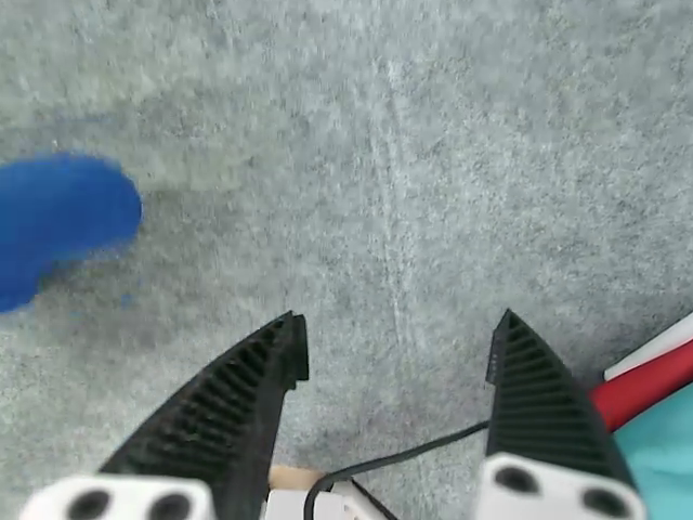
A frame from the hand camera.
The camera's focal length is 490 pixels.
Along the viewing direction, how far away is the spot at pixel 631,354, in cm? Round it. ~25 cm
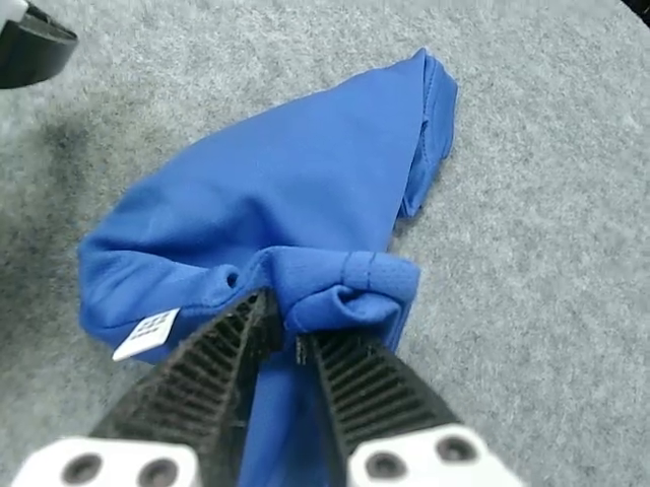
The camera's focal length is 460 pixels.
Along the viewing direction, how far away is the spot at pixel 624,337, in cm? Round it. ~25 cm
